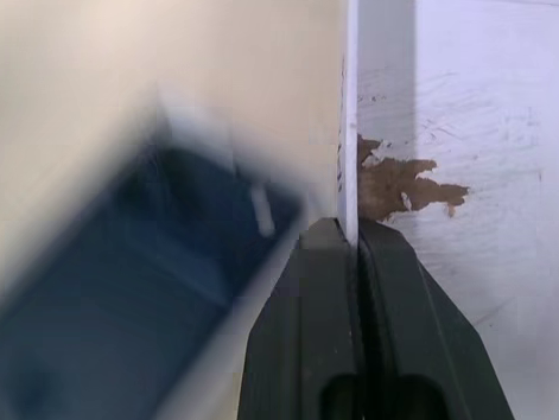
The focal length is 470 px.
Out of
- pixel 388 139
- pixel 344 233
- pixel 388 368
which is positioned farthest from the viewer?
pixel 388 139

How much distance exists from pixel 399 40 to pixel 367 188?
0.044 meters

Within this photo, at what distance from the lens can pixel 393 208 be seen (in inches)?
4.38

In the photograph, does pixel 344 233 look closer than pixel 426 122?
Yes

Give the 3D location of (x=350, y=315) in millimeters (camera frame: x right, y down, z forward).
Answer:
(10, 15, 66)

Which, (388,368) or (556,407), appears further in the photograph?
(556,407)

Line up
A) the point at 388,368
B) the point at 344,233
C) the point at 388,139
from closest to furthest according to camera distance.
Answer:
the point at 388,368, the point at 344,233, the point at 388,139

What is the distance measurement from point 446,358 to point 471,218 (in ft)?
0.194

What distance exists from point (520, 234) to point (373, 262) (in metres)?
0.058

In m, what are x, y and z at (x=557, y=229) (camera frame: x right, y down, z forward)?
(0.068, 0.005, 0.111)

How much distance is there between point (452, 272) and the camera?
0.354 ft

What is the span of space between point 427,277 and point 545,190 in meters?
0.062

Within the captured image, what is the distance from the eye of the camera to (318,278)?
71mm

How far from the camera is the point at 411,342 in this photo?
0.061 meters

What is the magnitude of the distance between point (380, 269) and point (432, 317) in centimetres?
1.1

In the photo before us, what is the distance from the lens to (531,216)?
112 mm

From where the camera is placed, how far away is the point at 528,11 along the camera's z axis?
0.127 m

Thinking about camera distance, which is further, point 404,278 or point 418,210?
point 418,210

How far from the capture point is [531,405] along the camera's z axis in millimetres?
103

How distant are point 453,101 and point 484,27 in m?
0.026

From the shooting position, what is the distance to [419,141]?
0.116 metres

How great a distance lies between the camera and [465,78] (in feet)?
0.396

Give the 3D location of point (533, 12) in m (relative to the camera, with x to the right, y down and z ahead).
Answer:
(0.072, -0.056, 0.127)
